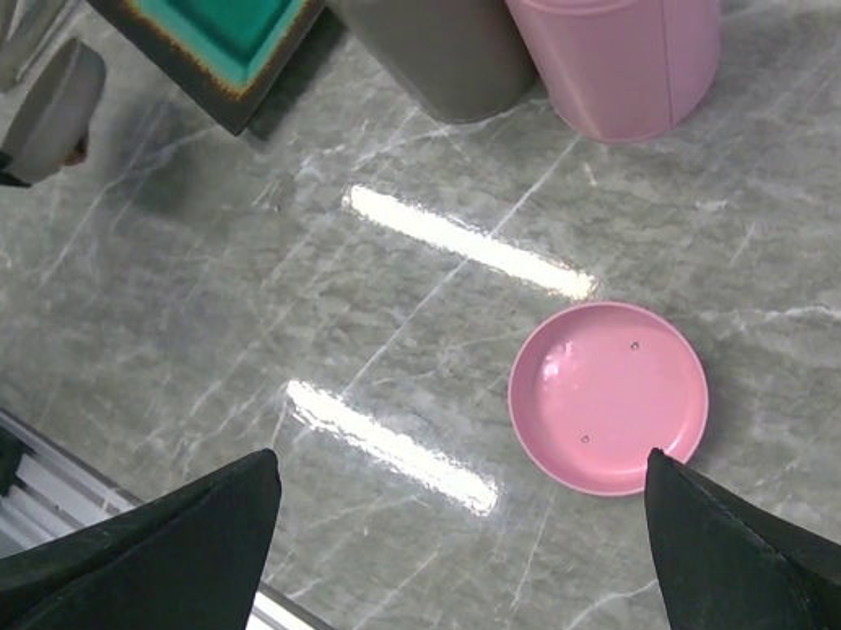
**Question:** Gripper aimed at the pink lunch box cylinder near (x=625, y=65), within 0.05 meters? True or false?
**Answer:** False.

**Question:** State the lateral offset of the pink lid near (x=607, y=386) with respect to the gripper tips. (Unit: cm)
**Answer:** 8.0 centimeters right.

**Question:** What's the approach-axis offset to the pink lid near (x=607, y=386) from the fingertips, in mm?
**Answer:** Approx. 164 millimeters.

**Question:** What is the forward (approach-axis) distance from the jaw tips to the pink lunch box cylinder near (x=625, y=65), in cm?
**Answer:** Approx. 23.7 centimeters.

